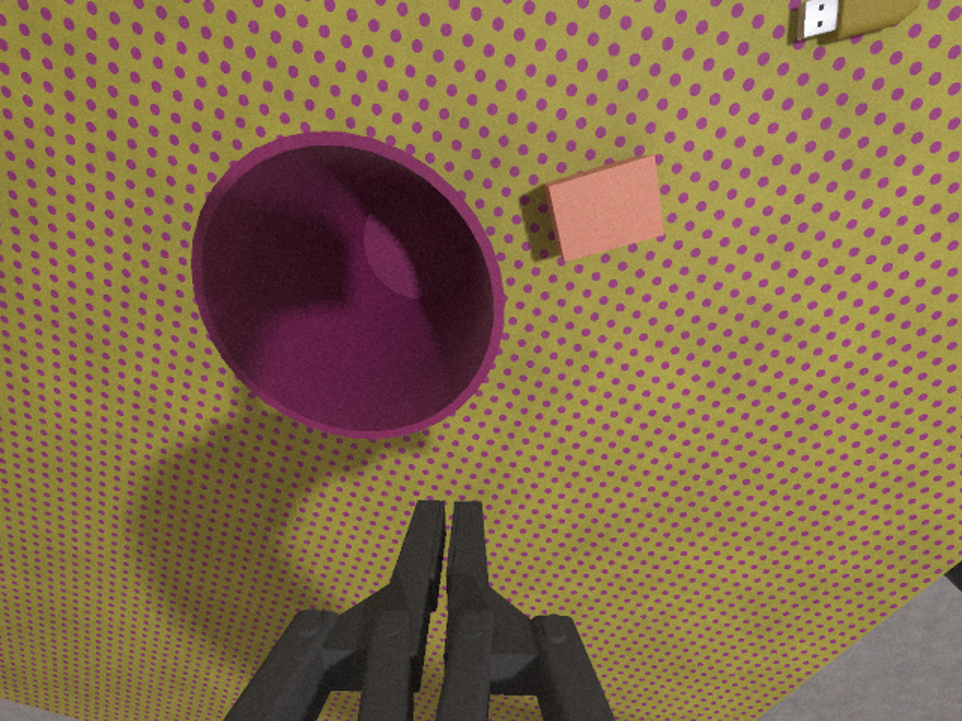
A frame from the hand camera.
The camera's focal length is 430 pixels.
Question: Which side of the fingers is the plug on, and how far over, in cm?
Answer: For the plug: 14.6 cm right.

Question: The gripper must shift which way to line up with the cup, left or right?
Answer: The answer is left.

Question: How far is the spot at <110, 530> from the end effector fingertips, in cm?
Answer: The fingertips are 34.9 cm from the spot at <110, 530>.

Question: Teleop check — nudging the hand 30 cm forward, would it still be short of the plug?
Answer: No

